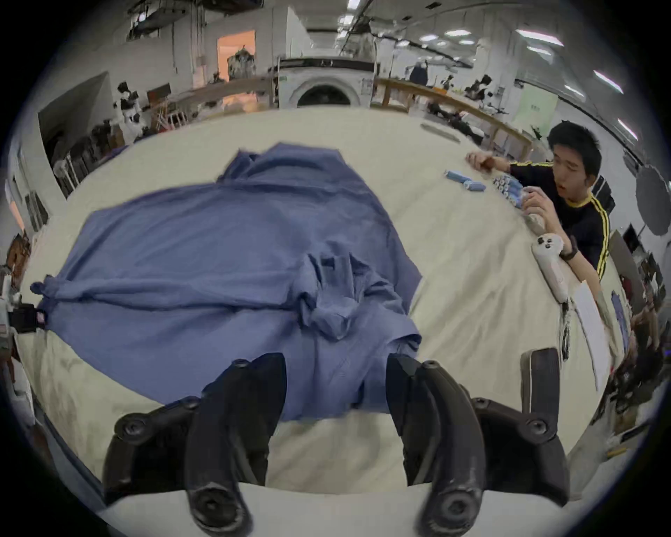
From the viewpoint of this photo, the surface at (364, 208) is 9.3 inches away.
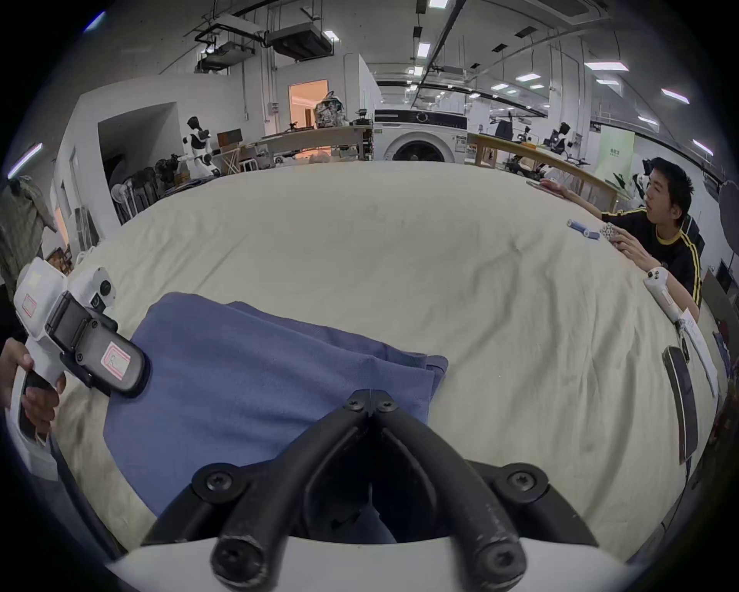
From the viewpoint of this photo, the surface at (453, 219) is 12.1 inches away.
